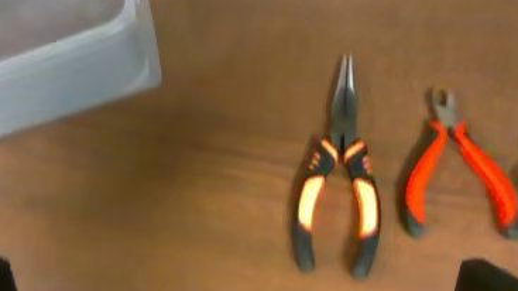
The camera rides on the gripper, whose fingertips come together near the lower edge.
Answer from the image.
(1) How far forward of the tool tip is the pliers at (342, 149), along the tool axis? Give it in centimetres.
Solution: 21.6cm
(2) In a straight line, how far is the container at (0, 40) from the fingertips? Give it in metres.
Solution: 0.442m
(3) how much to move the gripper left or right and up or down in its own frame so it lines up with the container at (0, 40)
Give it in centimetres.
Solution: 23.5cm left, 5.1cm down
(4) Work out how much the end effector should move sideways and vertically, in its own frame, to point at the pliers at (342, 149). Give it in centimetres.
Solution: 7.6cm right, 8.7cm down
